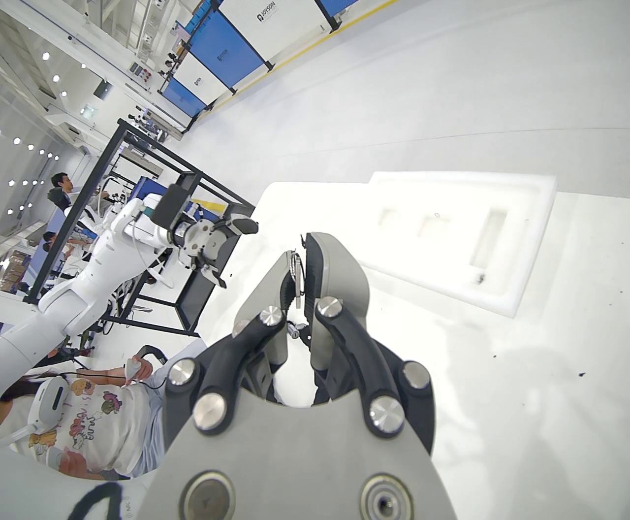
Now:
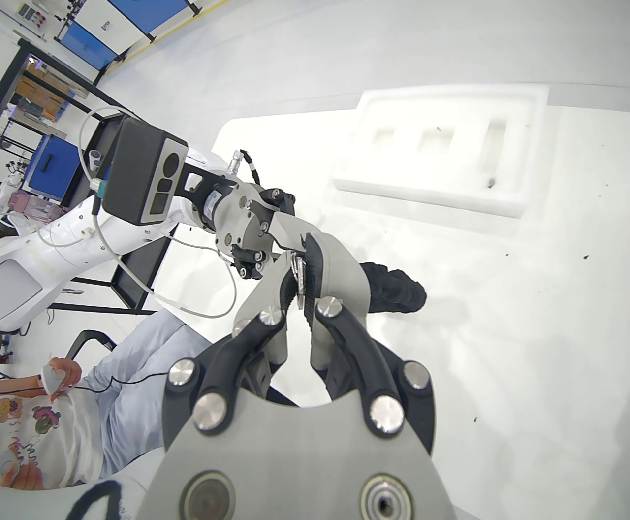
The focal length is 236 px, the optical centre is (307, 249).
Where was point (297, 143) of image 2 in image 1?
[320, 210]
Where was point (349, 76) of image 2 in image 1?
[397, 125]
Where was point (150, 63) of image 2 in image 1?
[232, 112]
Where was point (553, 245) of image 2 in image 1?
[546, 355]
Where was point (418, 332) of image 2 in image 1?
hidden
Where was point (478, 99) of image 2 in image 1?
[479, 187]
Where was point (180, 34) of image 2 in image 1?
[257, 87]
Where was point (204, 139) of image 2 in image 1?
[265, 181]
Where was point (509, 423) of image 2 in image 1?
out of view
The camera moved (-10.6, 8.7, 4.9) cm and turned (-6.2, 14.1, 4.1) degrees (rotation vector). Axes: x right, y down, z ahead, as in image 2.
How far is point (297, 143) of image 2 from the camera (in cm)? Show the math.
In image 1: (320, 210)
Lens distortion: small
Corrected for the turn = (320, 210) rotated by (6.2, -14.1, -4.1) degrees = (257, 183)
Shift in x = 257 - 297 = -40 px
Pixels from centre = 257 - 307 = -50 px
Depth = (focal length × move right - pixels from centre × move ahead) / shift = (236 × (-10.6) - (-50) × 4.9) / (-40) = (-2501.6 - (-245)) / (-40) = -2256.6 / (-40) = 56.4 cm
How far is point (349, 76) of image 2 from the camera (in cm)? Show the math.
In image 1: (397, 125)
Lens distortion: too large to triangulate
Depth by eye ≈ 133.2 cm
